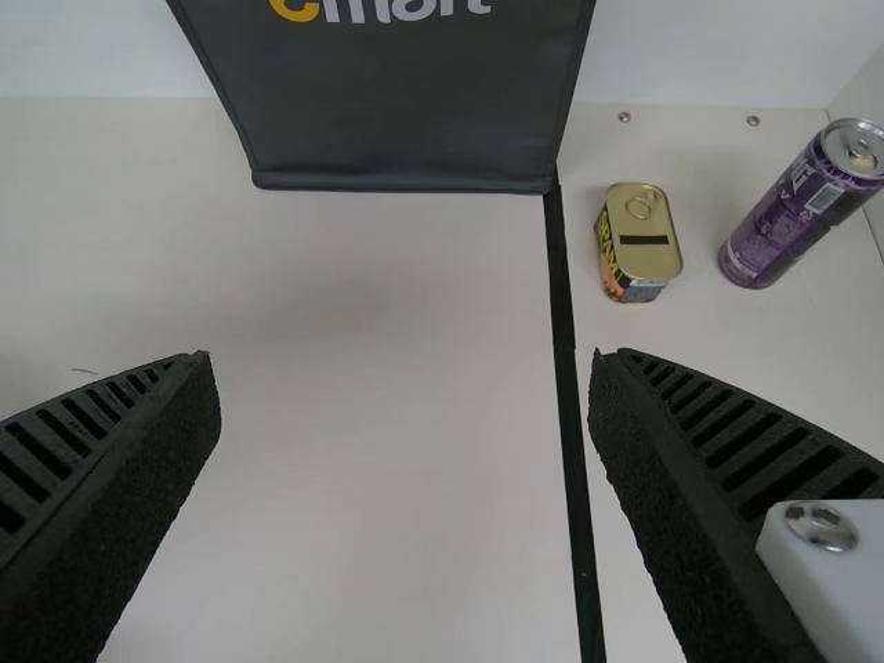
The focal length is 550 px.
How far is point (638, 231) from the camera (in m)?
0.47
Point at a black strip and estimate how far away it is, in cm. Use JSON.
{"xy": [557, 247], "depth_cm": 51.4}
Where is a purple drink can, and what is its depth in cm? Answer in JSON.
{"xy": [836, 173], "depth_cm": 36.7}
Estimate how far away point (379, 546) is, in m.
0.40
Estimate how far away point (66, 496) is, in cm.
7.1
